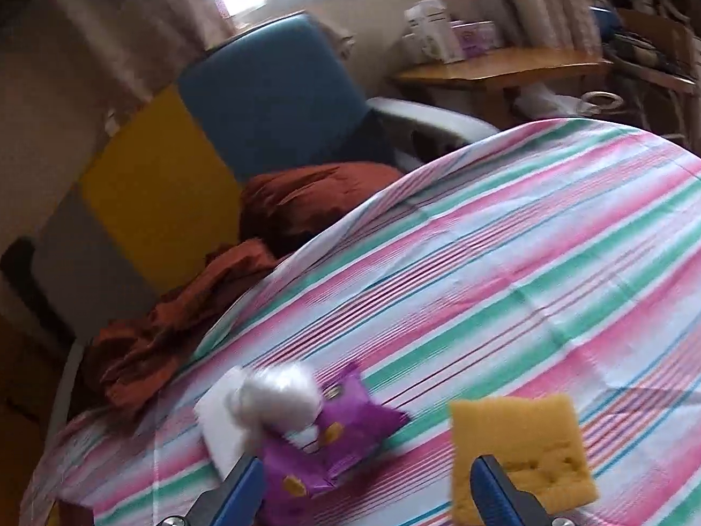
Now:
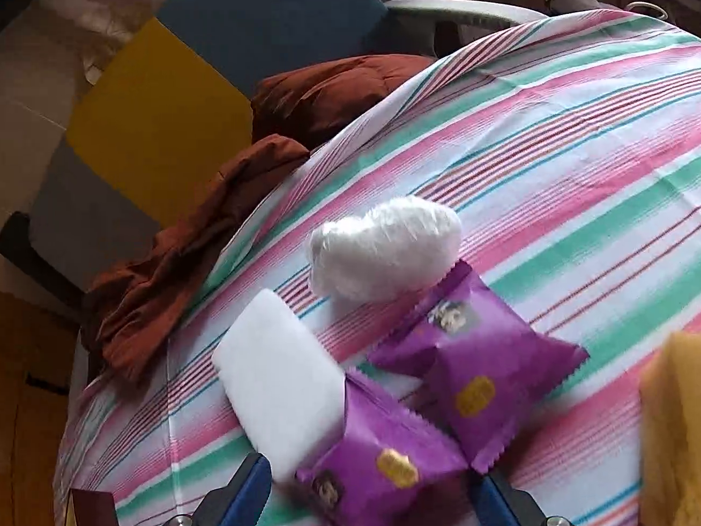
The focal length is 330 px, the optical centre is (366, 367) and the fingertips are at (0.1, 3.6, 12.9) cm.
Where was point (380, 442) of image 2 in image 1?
[285, 471]
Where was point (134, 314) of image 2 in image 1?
[134, 367]
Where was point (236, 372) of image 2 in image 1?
[211, 421]
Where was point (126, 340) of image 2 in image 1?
[126, 386]
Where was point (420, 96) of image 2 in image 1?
[357, 226]
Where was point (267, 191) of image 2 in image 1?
[241, 293]
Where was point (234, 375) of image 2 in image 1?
[210, 422]
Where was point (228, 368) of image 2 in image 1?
[205, 417]
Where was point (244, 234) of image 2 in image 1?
[223, 324]
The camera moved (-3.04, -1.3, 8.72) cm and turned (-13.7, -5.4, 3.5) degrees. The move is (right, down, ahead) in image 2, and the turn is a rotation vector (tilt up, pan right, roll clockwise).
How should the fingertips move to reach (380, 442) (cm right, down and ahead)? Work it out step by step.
Match in image 1: (285, 471)
Lens distortion: too large to triangulate
Depth by eye ≈ 10.5 cm
Right of the camera = (x − centre x) × depth / focal length = (380 − 366) × 10.5 / 330 = 0.4 cm
Down from the camera = (y − centre y) × depth / focal length = (442 − 367) × 10.5 / 330 = 2.4 cm
Offset = (right, down, depth) − fingertips = (0.4, 2.4, 10.5) − (0.1, 3.6, 12.9) = (0.3, -1.2, -2.4) cm
Between the fingers? no
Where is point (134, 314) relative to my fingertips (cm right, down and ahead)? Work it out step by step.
Match in image 1: (134, 367)
Lens distortion: too large to triangulate
Depth by eye ≈ 22.5 cm
Right of the camera ≈ -19.5 cm
Down from the camera ≈ -4.5 cm
Offset = (right, down, depth) − fingertips = (-19.5, -4.5, 22.5) − (0.1, 3.6, 12.9) = (-19.6, -8.1, 9.6) cm
Between the fingers? no
